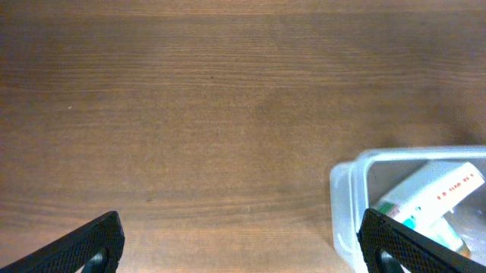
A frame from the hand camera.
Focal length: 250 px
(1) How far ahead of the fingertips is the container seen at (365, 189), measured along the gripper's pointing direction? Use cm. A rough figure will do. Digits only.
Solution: 10
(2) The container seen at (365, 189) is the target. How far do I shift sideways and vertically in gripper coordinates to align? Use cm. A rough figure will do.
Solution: right 11 / down 6
